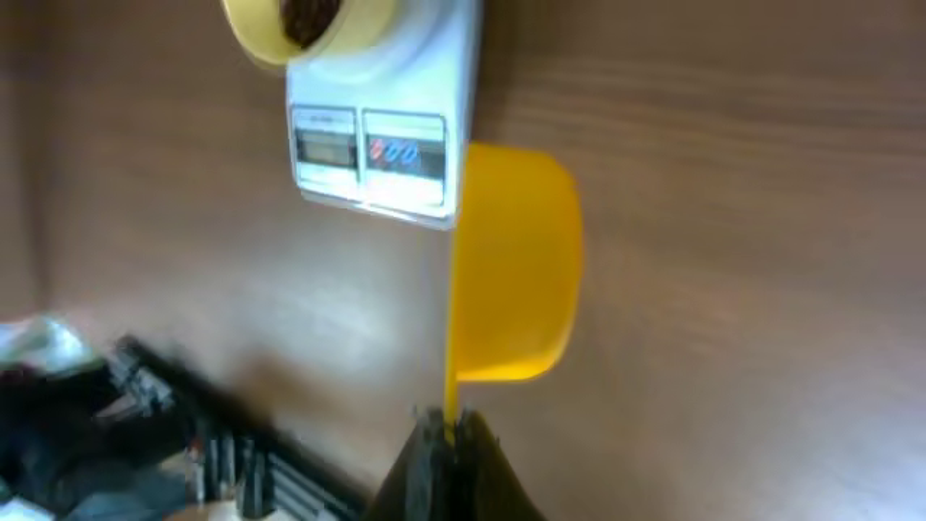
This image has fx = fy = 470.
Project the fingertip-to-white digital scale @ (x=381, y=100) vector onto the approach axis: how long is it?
243 mm
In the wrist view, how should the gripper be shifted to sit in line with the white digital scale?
left 51 mm and up 39 mm
